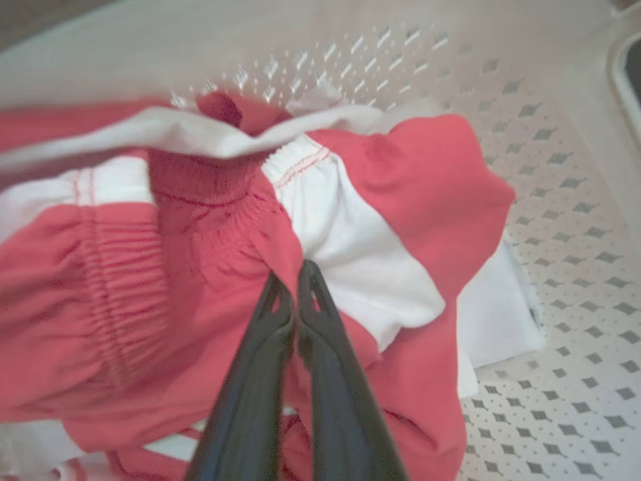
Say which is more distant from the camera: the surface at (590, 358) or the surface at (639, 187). the surface at (590, 358)
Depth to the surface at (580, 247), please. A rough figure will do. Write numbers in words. one hundred sixty-one millimetres
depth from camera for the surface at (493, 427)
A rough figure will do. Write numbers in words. one hundred eighty-five millimetres
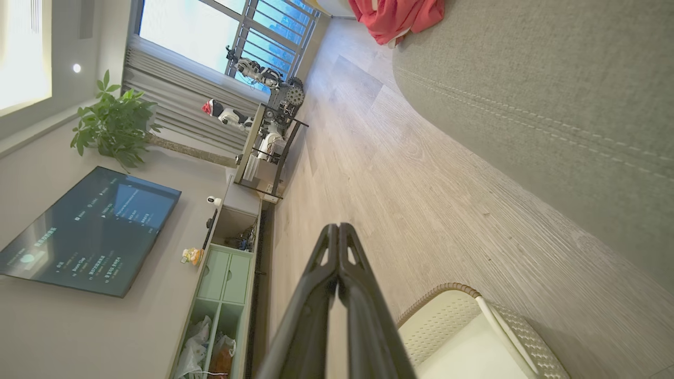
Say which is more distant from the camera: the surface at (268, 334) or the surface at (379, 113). the surface at (268, 334)
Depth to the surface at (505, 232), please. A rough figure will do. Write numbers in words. five hundred twenty-four millimetres
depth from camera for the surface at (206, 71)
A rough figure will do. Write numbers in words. three thousand four hundred eight millimetres
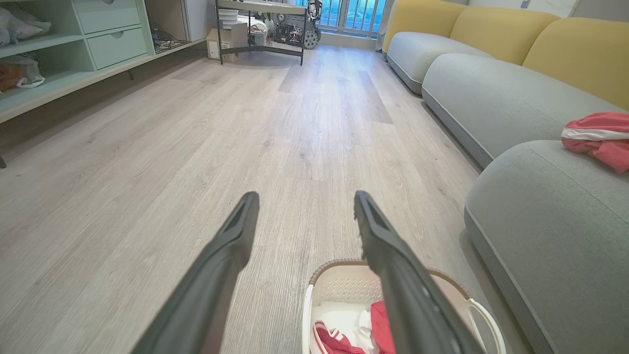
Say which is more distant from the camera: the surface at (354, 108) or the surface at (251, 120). the surface at (354, 108)
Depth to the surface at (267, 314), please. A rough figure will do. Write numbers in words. five hundred five millimetres
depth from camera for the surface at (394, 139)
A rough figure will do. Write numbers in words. one thousand two hundred twenty-three millimetres
